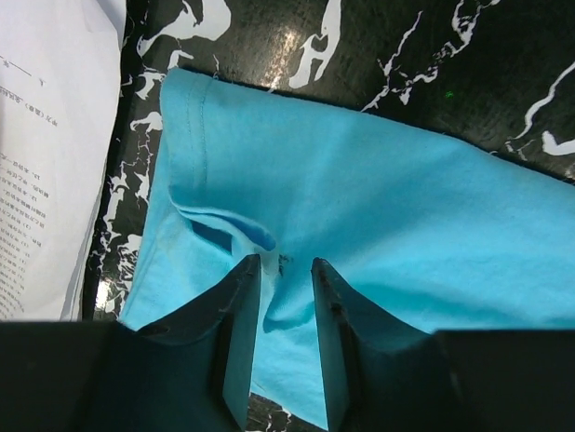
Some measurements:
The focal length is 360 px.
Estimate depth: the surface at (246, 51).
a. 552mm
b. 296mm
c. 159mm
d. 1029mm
c
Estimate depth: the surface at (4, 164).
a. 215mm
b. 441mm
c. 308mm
a
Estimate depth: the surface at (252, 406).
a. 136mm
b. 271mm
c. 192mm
b
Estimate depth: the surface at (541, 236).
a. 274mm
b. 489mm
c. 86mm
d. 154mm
d
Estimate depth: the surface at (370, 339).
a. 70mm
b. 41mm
a
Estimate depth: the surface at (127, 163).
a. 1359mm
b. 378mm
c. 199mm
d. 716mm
c
